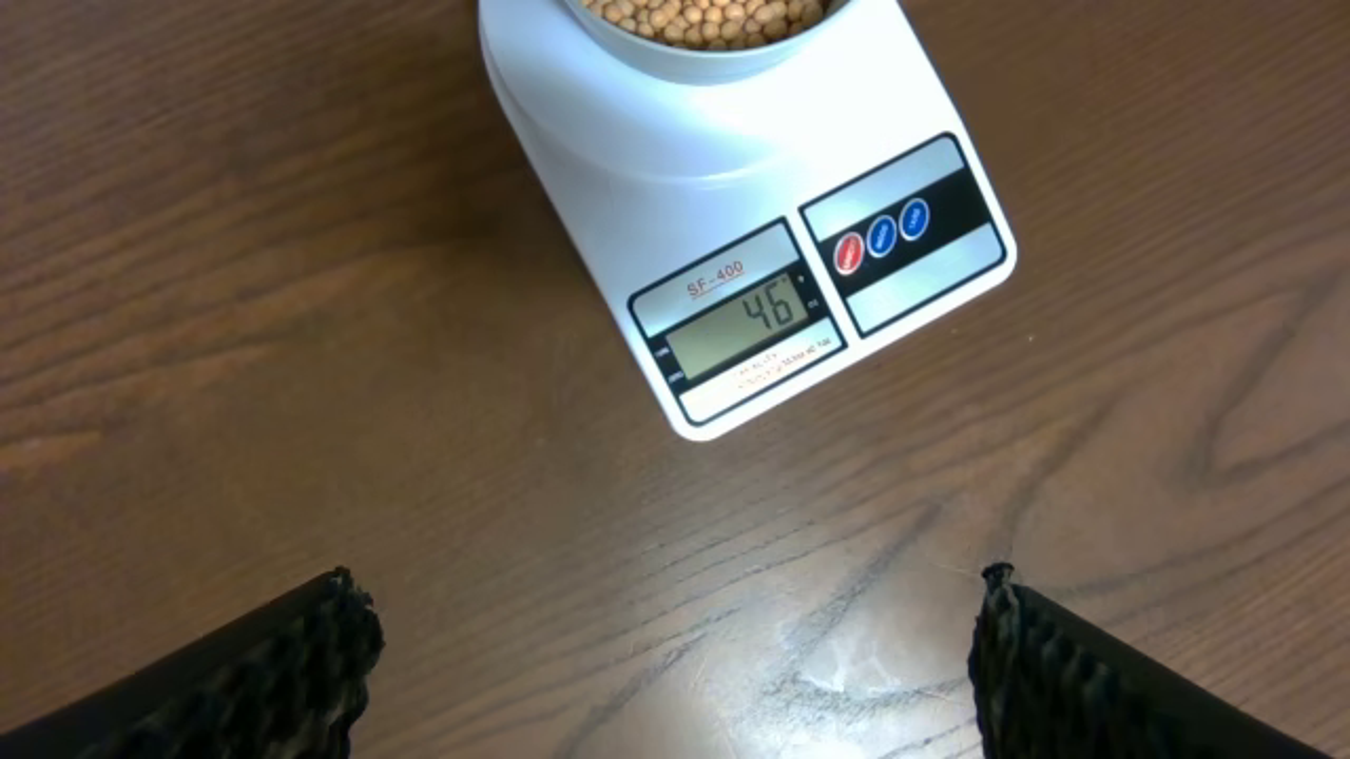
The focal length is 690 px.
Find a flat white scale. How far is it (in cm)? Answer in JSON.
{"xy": [633, 192], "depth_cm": 24.9}
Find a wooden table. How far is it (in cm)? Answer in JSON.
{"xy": [254, 382], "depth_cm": 26.5}
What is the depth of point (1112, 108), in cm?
28.5
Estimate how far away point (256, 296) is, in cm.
26.6
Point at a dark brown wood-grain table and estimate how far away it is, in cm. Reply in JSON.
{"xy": [254, 317], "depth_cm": 26.6}
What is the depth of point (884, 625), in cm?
27.4
